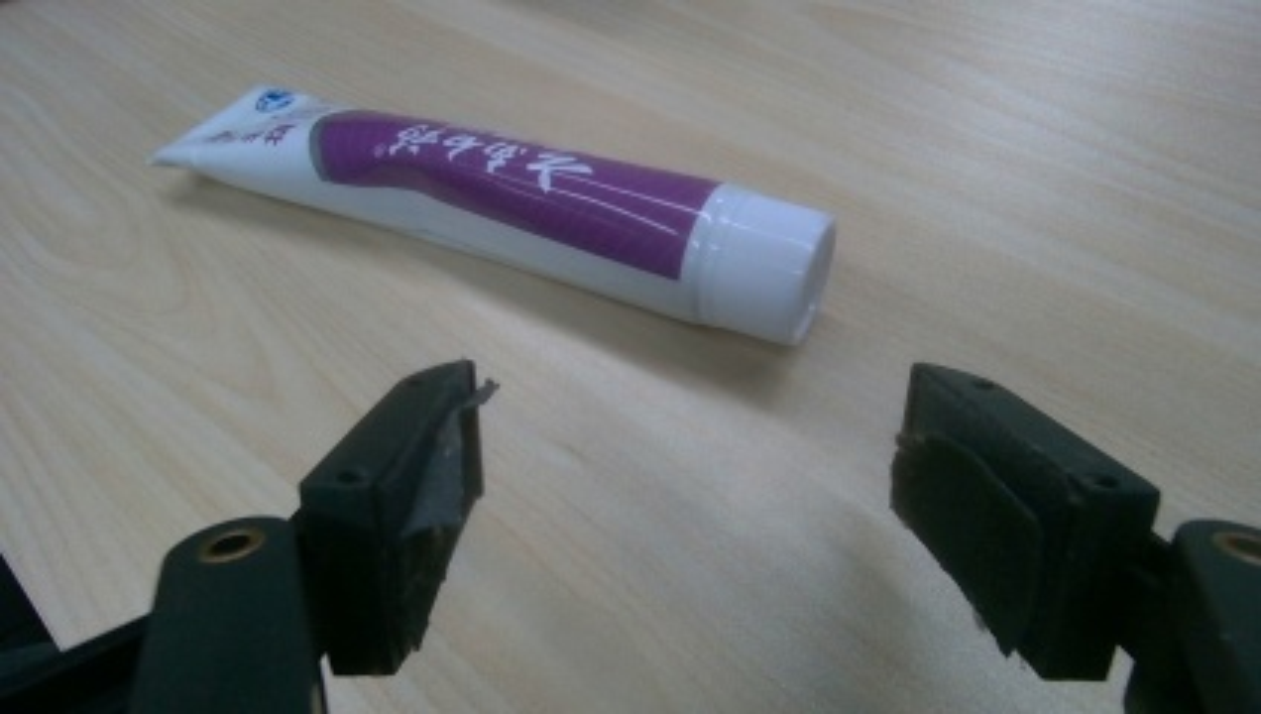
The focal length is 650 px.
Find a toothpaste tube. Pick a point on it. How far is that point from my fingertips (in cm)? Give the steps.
Where the fingertips would meet: at (680, 394), depth ≈ 11.2 cm
Toothpaste tube: at (670, 242), depth ≈ 12.5 cm
Forward = object depth - fingertip depth = 12.5 - 11.2 = 1.3 cm
Right of the fingertips ≈ -0.1 cm
Down from the fingertips ≈ -2.9 cm
Straight-line distance = √(forward² + right² + down²) = √(1.3² + (-0.1)² + (-2.9)²) = 3.2 cm
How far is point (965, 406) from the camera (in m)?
0.081
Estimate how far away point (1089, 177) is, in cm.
16.0
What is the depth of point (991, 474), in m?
0.075
